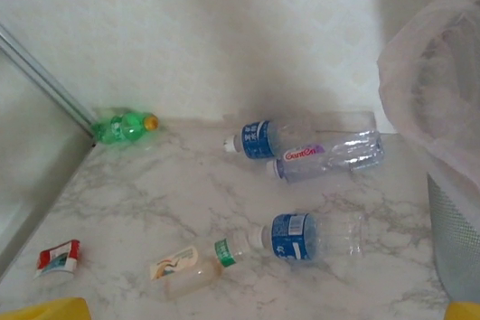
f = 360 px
**Question:** If the blue-labelled bottle at [310, 235] were pushed sideways until it fit snugly against the beige bottle at [188, 268], which way would it travel in the photo, right or left?
**Answer:** Left

**Question:** To set a cup at the far right of the pair in the image, next to which object should it go, the green bottle at [125, 127] or the blue-labelled bottle at [310, 235]?
**Answer:** The blue-labelled bottle

